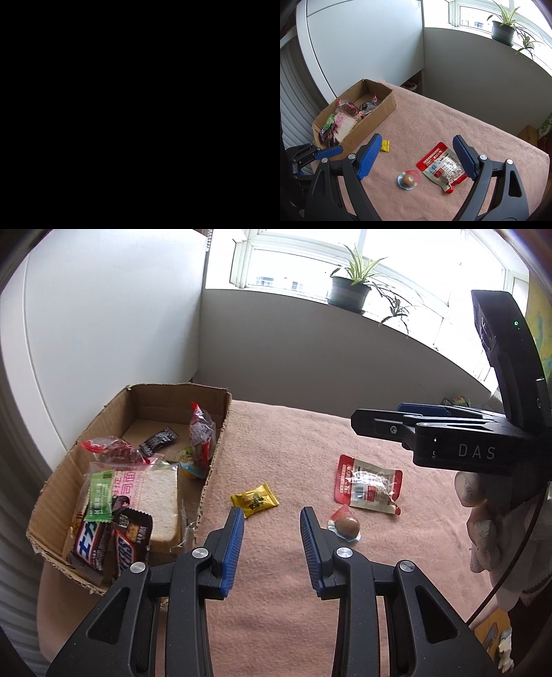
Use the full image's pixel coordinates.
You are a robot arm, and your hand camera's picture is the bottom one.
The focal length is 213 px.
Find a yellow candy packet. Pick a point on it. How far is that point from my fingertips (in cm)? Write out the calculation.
Where the fingertips would meet: pixel (271, 513), depth ~ 13.1 cm
Yellow candy packet: pixel (254, 500), depth ~ 21.8 cm
Forward = object depth - fingertip depth = 21.8 - 13.1 = 8.7 cm
Right of the fingertips ~ -1.8 cm
Down from the fingertips ~ 0.9 cm
Total distance = sqrt(forward**2 + right**2 + down**2) = sqrt(8.7**2 + (-1.8)**2 + 0.9**2) = 8.9 cm
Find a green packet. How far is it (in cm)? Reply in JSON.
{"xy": [99, 496], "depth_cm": 12.3}
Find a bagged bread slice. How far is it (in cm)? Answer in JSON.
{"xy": [155, 495], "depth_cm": 16.9}
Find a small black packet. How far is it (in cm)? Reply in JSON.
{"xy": [158, 439], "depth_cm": 24.5}
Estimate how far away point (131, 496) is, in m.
0.155
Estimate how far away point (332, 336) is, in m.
0.627
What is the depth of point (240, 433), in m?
0.303
